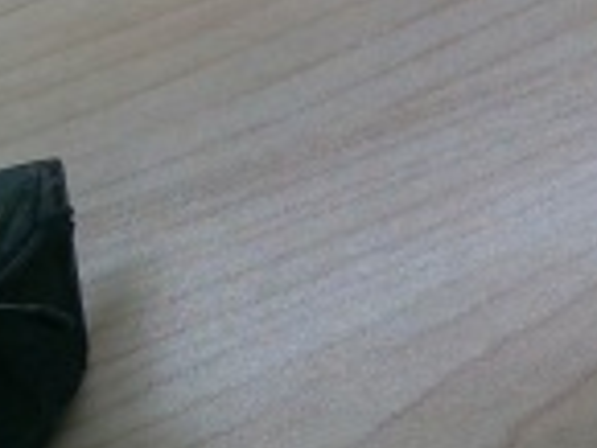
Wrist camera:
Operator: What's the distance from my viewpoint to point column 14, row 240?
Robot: The image puts point column 14, row 240 at a depth of 79 millimeters.
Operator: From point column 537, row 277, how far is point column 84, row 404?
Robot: A straight line from point column 537, row 277 to point column 84, row 404 would be 51 millimeters long.
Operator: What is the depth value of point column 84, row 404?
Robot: In this image, the depth of point column 84, row 404 is roughly 100 millimeters.
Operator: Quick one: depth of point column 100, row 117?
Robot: In camera coordinates, point column 100, row 117 has a depth of 113 millimeters.
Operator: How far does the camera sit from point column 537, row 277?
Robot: Along the camera's viewing axis, point column 537, row 277 is 98 millimeters out.
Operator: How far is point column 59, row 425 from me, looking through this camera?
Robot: The range from the camera to point column 59, row 425 is 100 millimeters.
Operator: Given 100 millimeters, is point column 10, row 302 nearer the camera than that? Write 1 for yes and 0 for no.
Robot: 1
